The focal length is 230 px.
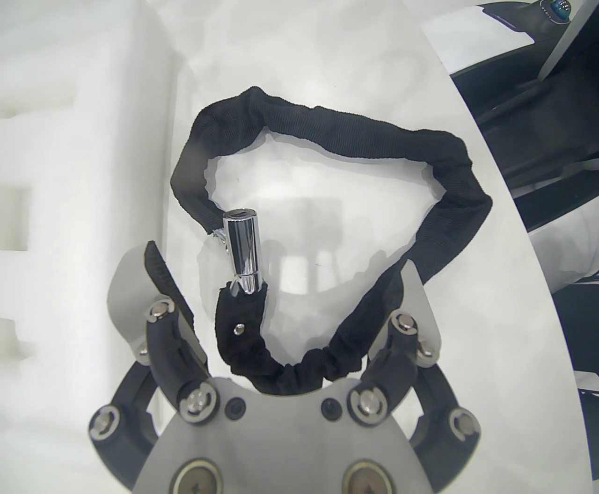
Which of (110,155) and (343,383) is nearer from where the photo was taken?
(343,383)

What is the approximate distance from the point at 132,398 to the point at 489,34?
0.701 m

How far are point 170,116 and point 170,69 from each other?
37mm

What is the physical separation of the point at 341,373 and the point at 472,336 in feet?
0.323

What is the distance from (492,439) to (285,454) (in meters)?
0.198

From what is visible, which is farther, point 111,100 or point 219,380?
point 111,100

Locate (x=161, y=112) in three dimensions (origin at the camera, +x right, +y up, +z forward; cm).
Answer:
(-9.0, 10.0, 15.6)

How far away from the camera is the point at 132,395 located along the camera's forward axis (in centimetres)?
7.4

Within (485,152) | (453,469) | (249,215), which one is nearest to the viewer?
(453,469)

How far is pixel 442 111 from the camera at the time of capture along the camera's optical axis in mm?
153

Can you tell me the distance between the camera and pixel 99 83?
0.434ft

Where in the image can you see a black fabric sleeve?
(354,140)

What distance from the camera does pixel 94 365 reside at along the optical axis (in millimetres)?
126

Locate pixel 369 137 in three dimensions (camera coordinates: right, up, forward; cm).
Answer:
(5.4, 7.3, 14.2)

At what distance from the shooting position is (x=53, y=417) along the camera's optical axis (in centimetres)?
13.1

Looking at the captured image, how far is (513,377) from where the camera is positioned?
0.475 ft

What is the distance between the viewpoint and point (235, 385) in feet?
0.208

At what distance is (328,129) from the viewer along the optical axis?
143 millimetres
